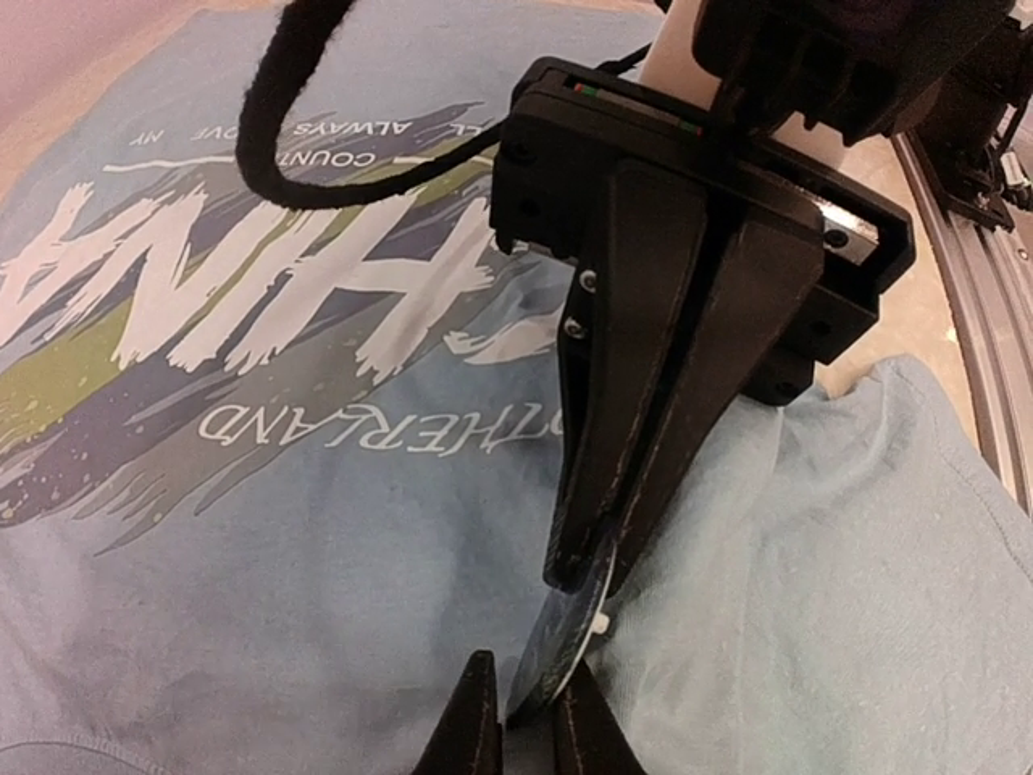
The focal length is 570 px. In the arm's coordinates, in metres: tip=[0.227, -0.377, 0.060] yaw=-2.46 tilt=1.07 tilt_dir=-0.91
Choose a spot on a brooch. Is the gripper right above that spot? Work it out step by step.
Brooch: pixel (557, 646)
Where the gripper would land: (517, 692)
Offset right in the image: about 0.005 m
Offset up in the image: about 0.003 m
Image right, in the arm's axes = (cos(yaw), sin(yaw)) = (cos(-2.46), sin(-2.46)) = (-0.777, -0.630)
Image up, in the arm's axes = (-sin(yaw), cos(yaw)) = (0.630, -0.777)
Move = offset right * image right + offset up * image up = 0.005 * (-0.777, -0.630) + 0.003 * (0.630, -0.777) = (-0.002, -0.005) m
New position = tip + move = (0.227, -0.377) + (-0.002, -0.005) = (0.225, -0.382) m
Distance to move = sqrt((-0.002)^2 + (-0.005)^2) = 0.005 m
Lined up (within 0.02 m)? 0.005 < 0.02, so yes
